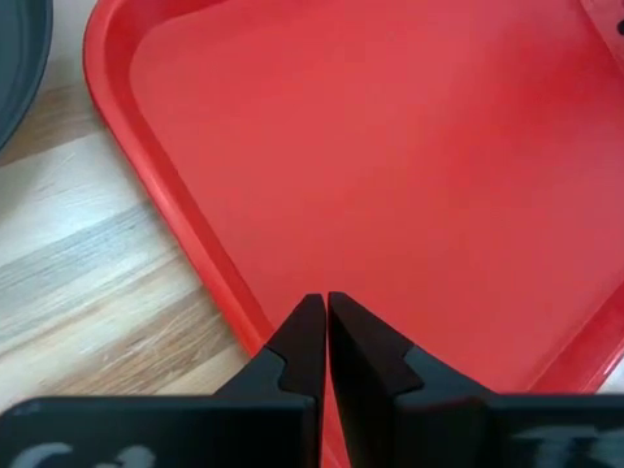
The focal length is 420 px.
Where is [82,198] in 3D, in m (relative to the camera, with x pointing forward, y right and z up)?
(0.204, -0.115, 0.018)

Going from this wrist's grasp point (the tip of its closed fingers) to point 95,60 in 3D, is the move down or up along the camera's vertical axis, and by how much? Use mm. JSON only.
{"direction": "up", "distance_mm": 101}

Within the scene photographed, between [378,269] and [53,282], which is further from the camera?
[378,269]

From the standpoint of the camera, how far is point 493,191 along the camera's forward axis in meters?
0.312

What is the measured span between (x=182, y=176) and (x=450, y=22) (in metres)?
0.242

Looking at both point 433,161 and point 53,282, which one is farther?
point 433,161

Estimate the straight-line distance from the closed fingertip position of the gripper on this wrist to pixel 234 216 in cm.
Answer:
13.2

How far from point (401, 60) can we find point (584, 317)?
0.234m

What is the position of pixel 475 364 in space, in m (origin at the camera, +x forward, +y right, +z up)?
(0.276, 0.105, -0.084)

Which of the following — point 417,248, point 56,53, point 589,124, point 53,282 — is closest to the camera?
point 53,282

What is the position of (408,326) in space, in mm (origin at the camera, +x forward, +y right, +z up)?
(262, 59, -57)

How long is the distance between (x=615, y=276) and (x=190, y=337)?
13.10 inches

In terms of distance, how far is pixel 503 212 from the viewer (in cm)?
31.2

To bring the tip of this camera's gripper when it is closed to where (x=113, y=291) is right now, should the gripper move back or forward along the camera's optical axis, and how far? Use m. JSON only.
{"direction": "forward", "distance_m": 0.092}

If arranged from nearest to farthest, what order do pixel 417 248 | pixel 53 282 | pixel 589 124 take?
pixel 53 282 < pixel 417 248 < pixel 589 124

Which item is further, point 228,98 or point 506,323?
point 506,323

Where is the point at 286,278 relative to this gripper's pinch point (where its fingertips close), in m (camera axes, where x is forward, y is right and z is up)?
(0.126, -0.018, -0.005)

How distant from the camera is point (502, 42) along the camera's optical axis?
348 mm

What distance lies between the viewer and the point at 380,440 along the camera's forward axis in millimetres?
66

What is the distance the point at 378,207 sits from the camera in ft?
0.886

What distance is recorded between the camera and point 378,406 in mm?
65

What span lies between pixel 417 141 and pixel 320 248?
0.108m

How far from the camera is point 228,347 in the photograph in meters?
0.218

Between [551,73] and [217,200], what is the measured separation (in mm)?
310

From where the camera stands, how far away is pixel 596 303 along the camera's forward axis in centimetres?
33.3

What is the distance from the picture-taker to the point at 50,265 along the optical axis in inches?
7.58
